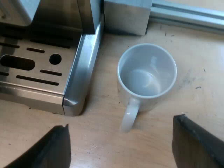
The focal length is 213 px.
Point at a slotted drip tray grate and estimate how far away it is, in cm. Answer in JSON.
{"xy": [31, 64], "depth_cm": 33.8}
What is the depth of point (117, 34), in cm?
41.4
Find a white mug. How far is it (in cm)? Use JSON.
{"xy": [147, 75], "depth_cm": 37.4}
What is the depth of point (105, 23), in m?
0.392
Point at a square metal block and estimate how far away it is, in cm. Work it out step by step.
Location: (127, 15)
Endpoints: (104, 18), (148, 18)
Size in the image = 148 − 104 = 44 px
Actual size ≈ 7.7 cm
Distance = focal length × actual size / size in the image = 213 × 7.7 / 44 = 37.3 cm
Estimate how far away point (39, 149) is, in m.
0.088
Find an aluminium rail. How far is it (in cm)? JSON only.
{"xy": [189, 14], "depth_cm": 39.3}
